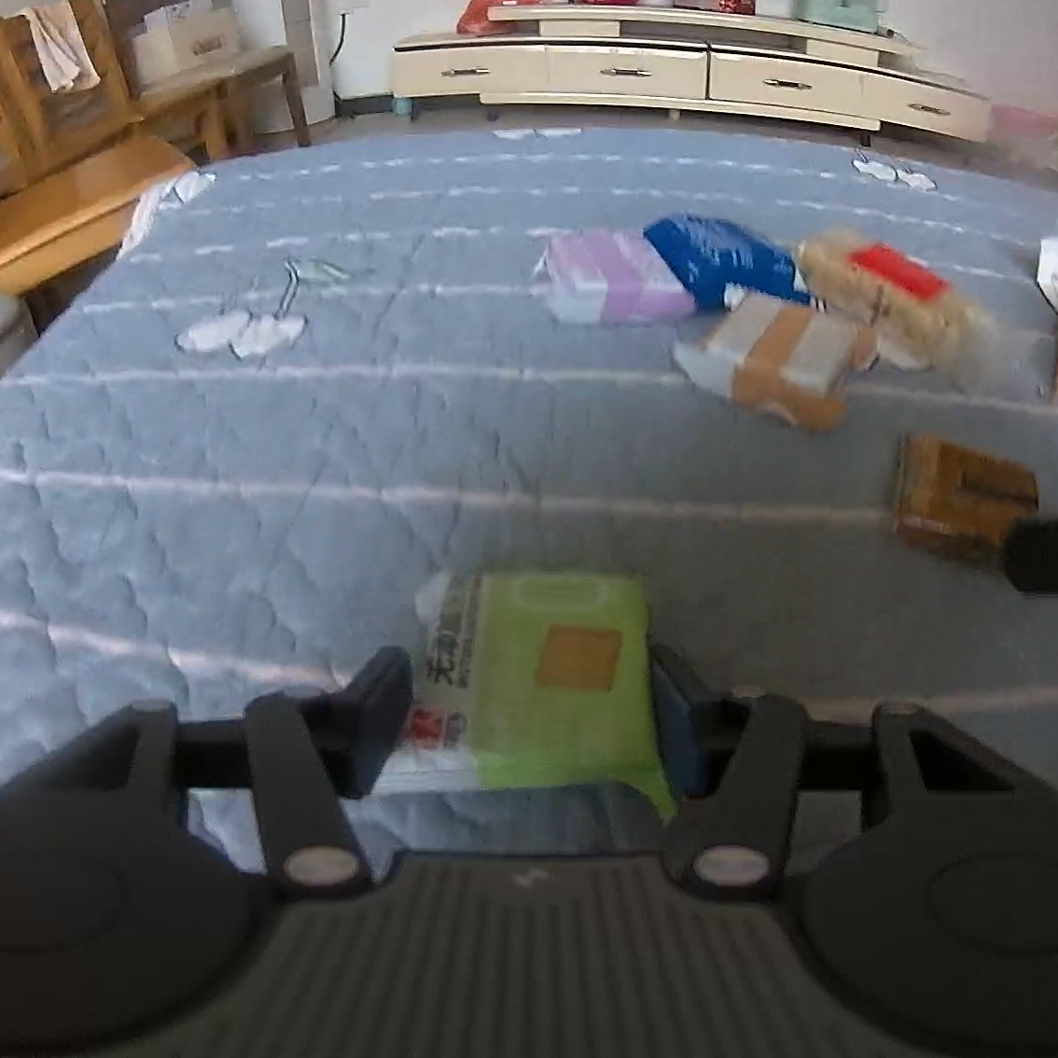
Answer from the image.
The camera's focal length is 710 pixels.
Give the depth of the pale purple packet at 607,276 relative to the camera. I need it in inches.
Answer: About 10.2 in.
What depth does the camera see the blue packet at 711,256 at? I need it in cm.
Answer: That's 25.6 cm.
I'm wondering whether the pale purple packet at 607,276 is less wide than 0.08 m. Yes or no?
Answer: Yes
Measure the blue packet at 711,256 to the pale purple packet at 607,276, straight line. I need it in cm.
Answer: My estimate is 4.2 cm.
